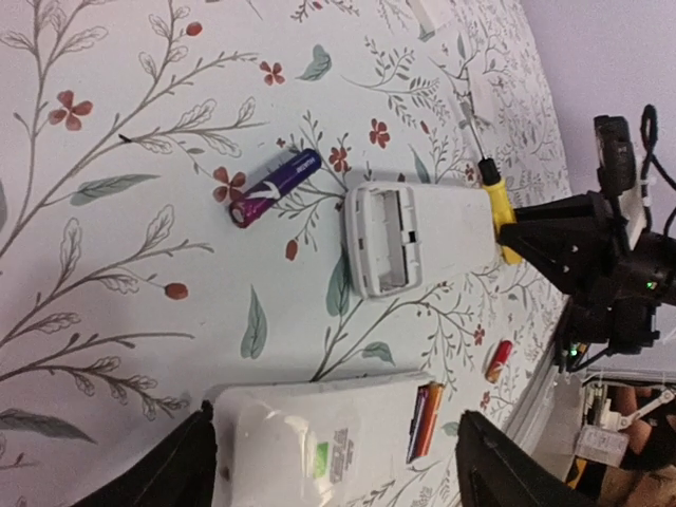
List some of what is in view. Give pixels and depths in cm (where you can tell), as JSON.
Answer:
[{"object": "dark purple battery", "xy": [276, 189], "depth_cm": 12.7}, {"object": "white remote", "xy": [307, 445], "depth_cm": 11.7}, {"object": "red-orange battery", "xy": [499, 360], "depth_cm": 27.0}, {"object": "yellow-handled screwdriver", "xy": [496, 206]}]

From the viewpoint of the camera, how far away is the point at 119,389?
94mm

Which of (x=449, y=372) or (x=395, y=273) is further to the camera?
(x=449, y=372)

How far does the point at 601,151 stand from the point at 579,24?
52.3cm

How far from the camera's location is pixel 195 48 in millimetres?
115

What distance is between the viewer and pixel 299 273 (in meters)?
0.144

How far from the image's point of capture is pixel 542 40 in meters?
0.532

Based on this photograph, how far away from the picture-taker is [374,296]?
6.13 inches

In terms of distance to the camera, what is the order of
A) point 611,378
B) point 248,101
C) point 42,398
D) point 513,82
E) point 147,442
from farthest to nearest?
point 611,378, point 513,82, point 248,101, point 147,442, point 42,398

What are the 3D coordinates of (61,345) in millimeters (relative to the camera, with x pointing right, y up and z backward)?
(-81, -29, -83)

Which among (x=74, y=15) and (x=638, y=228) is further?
(x=638, y=228)

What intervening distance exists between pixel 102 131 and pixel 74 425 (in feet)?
0.303

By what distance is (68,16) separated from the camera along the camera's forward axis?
8.1cm

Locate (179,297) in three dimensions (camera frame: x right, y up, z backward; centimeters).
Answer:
(-5.1, -1.6, -11.0)

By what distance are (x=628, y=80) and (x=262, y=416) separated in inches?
29.08

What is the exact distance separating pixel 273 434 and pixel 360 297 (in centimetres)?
7.7

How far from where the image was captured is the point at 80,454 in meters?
0.081

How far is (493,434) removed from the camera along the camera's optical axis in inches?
2.98
